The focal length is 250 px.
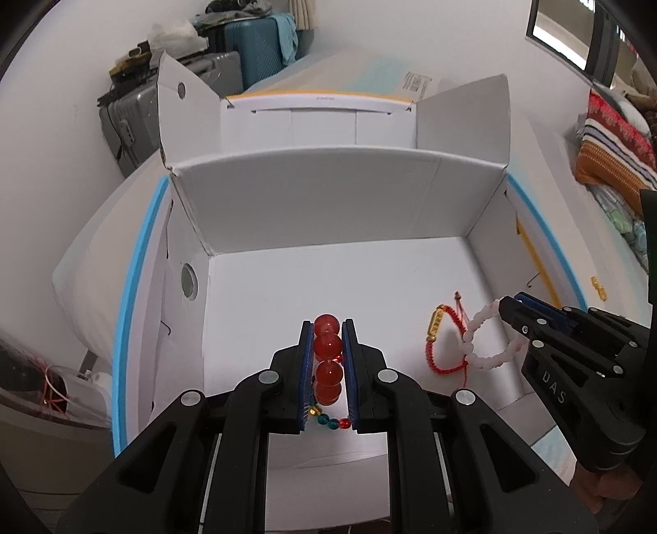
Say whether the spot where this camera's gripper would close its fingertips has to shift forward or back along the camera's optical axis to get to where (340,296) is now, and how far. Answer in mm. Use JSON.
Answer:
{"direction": "forward", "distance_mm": 118}

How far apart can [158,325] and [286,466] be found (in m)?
0.151

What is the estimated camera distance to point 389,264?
0.272 meters

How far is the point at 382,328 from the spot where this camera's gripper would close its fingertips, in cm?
11.7

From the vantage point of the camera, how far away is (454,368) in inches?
8.36

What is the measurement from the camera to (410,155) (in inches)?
7.67

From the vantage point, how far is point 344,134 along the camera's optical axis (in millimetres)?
381

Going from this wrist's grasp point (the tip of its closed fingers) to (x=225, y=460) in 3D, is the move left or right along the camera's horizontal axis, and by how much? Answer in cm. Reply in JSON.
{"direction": "left", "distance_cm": 2.2}

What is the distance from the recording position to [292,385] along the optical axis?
0.074m

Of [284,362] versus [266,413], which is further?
[284,362]

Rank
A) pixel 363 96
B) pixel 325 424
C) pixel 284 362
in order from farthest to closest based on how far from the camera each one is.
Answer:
pixel 363 96
pixel 325 424
pixel 284 362

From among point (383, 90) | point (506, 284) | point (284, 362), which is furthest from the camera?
point (383, 90)

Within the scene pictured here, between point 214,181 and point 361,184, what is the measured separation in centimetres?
12.8

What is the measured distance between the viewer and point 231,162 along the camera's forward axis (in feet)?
0.576

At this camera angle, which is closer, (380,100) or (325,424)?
(325,424)

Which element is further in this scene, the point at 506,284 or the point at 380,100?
the point at 380,100

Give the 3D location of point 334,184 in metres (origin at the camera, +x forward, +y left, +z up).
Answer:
(0.213, -0.007, 0.075)

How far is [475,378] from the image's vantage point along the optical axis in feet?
0.676

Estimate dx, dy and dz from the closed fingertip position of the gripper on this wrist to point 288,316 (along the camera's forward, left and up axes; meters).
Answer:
(0.104, 0.036, -0.009)

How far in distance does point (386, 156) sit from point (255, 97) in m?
0.282

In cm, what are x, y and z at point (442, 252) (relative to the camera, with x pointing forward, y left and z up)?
(28.7, -14.2, 2.2)

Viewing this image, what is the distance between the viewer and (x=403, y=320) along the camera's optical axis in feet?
0.782

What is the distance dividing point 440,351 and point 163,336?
24.0 cm

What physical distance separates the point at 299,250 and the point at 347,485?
0.787 ft

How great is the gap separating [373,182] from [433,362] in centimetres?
17.8

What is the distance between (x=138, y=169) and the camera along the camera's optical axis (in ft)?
1.178

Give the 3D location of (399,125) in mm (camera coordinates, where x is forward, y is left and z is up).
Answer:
(386, -131, 257)
